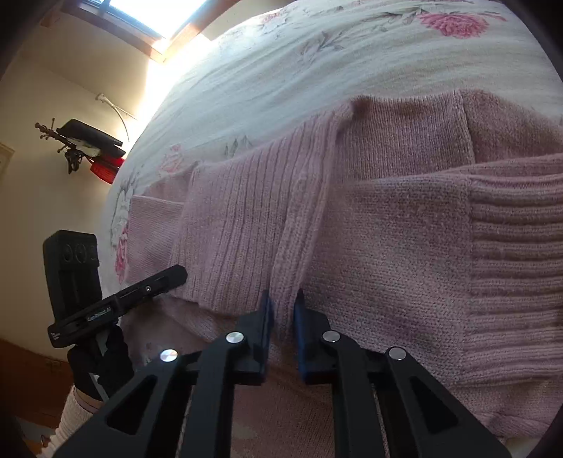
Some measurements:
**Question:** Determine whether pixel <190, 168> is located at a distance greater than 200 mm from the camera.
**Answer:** yes

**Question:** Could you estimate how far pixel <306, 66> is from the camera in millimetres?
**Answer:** roughly 185 mm

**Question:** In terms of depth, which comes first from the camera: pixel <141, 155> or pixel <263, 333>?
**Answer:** pixel <263, 333>

